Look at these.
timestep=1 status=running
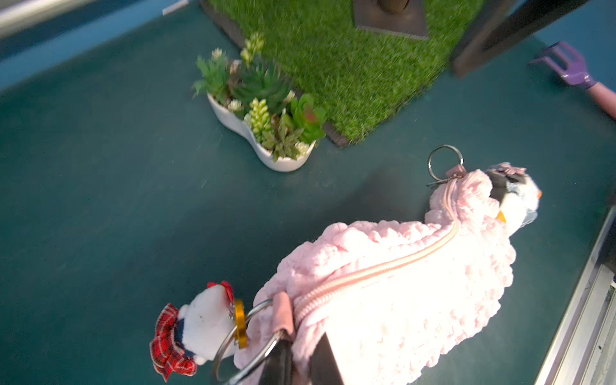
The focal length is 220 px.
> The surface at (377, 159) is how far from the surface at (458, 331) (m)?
~0.221 m
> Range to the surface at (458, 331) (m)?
~0.143 m
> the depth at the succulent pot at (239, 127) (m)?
~0.270 m
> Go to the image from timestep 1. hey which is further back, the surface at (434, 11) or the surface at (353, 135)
the surface at (434, 11)
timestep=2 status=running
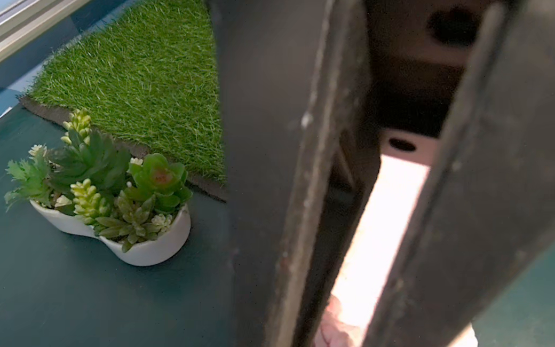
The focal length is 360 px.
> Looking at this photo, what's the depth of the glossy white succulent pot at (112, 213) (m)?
~0.287 m
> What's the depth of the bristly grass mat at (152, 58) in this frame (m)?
~0.502 m
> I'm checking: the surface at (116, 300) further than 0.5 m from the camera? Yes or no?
no
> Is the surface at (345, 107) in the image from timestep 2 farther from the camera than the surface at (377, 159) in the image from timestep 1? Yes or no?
no
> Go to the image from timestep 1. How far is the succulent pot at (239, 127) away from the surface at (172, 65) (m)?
~0.147 m
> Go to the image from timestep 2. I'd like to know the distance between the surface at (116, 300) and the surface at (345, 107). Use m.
~0.296 m
